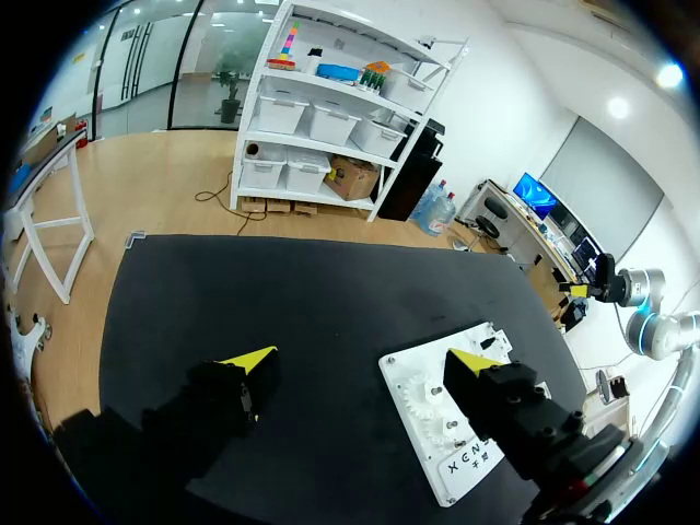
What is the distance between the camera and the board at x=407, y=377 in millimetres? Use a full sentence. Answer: The camera sees the board at x=407, y=377 at a depth of 278 mm.
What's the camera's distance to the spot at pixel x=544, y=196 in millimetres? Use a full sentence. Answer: The camera depth at the spot at pixel x=544, y=196 is 2146 mm.
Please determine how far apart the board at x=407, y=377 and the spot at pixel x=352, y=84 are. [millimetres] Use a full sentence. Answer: distance from the board at x=407, y=377 to the spot at pixel x=352, y=84 is roughly 1479 mm
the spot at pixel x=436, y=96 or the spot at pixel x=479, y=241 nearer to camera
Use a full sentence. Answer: Of the two, the spot at pixel x=436, y=96 and the spot at pixel x=479, y=241, the one nearest the camera is the spot at pixel x=436, y=96.
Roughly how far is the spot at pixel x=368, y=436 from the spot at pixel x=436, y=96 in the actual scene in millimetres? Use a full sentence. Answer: The segment joining the spot at pixel x=368, y=436 and the spot at pixel x=436, y=96 has a length of 1725 mm.
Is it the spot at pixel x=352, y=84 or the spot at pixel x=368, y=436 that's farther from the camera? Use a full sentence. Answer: From the camera's viewpoint, the farther of the spot at pixel x=352, y=84 and the spot at pixel x=368, y=436 is the spot at pixel x=352, y=84.
